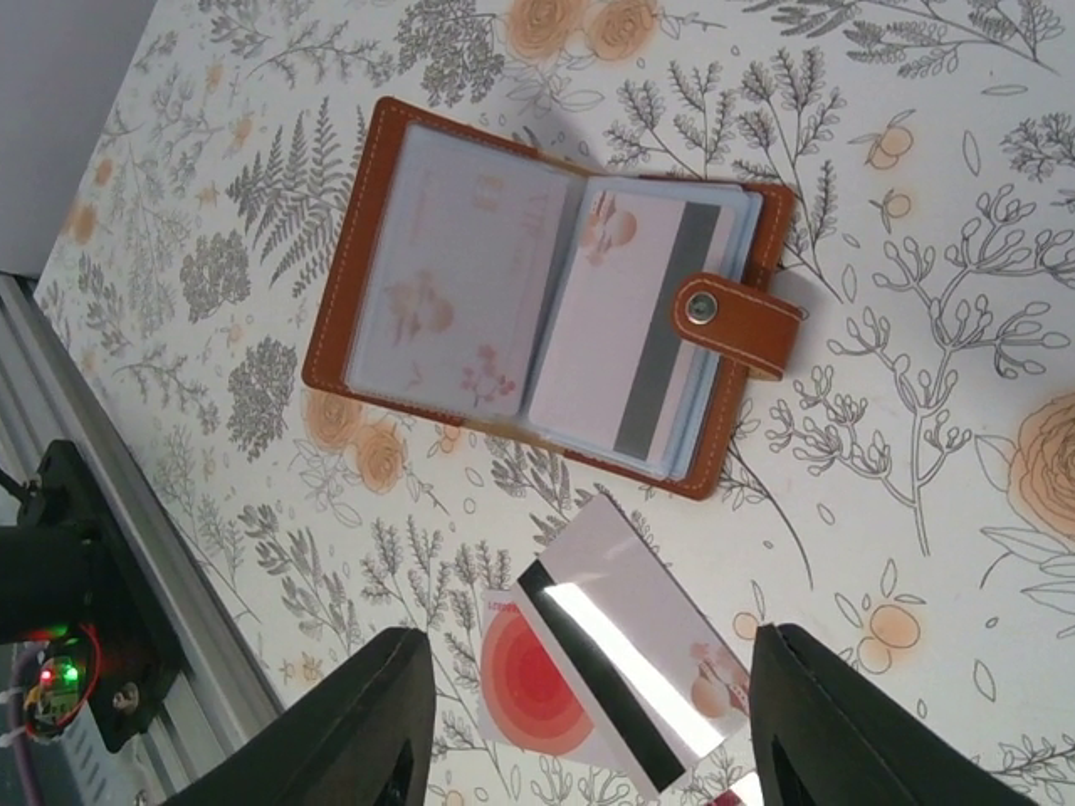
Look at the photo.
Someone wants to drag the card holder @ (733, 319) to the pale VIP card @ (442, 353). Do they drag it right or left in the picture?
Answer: Left.
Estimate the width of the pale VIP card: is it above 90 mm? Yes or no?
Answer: No.
